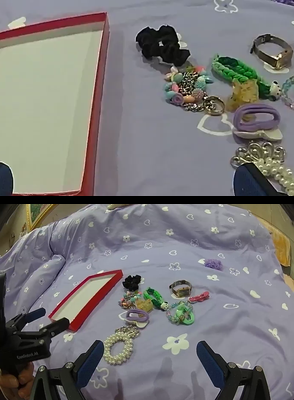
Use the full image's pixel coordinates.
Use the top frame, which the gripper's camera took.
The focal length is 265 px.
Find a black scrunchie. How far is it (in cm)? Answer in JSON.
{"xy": [161, 46], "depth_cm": 32.9}
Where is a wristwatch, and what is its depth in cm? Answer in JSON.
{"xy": [272, 54], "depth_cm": 32.0}
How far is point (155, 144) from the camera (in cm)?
23.5
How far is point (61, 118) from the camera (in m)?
0.272
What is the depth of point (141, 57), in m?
0.338
